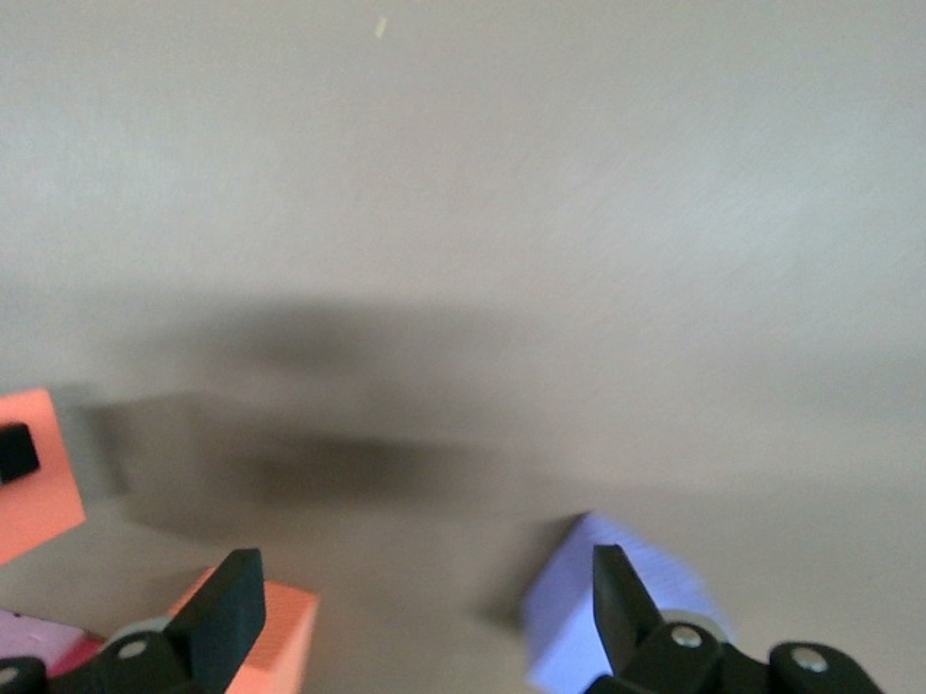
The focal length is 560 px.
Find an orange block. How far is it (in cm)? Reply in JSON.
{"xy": [39, 505], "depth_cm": 22.2}
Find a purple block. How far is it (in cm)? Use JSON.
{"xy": [565, 644], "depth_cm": 22.6}
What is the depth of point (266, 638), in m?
0.26
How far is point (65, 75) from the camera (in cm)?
27.1
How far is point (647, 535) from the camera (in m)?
0.28
